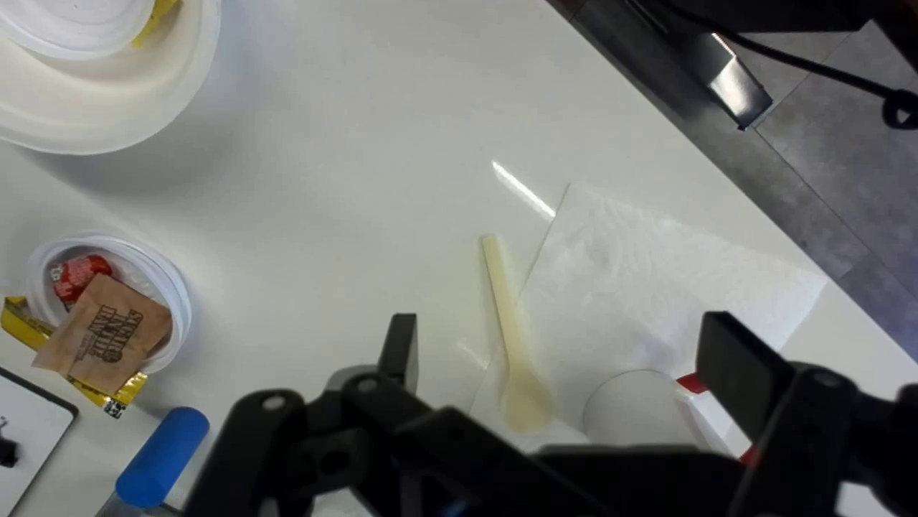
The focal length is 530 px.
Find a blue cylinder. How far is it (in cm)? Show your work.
Pixel: (148, 478)
Opposite edges: (145, 443), (181, 471)
Size in the image = sqrt((181 - 145)**2 + (471 - 443)**2) = 46 px
Real size ~ 2.9 cm
Distance = focal length * real size / size in the image = 530 * 2.9 / 46 = 33.4 cm
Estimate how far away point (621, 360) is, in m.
0.349
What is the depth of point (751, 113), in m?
0.995
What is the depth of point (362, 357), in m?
0.353
